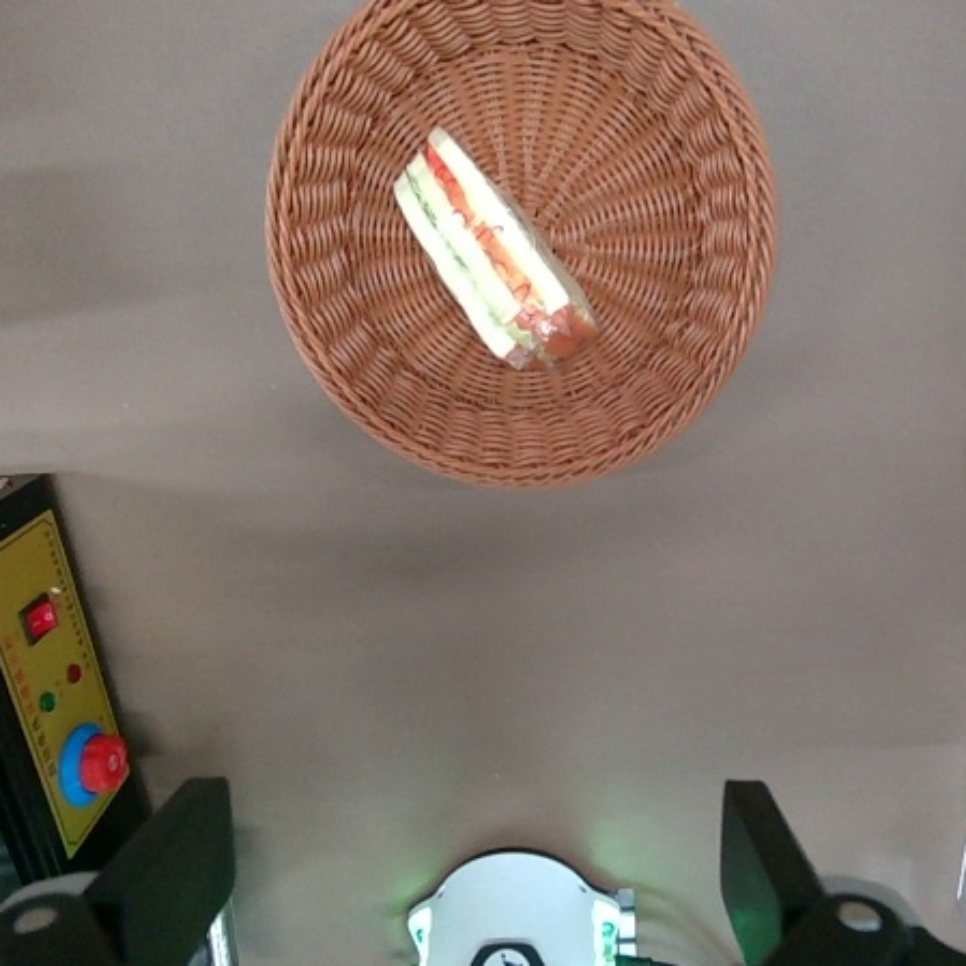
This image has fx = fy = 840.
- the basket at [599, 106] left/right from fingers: right by 2 inches
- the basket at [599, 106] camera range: 19 inches
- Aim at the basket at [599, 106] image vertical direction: up
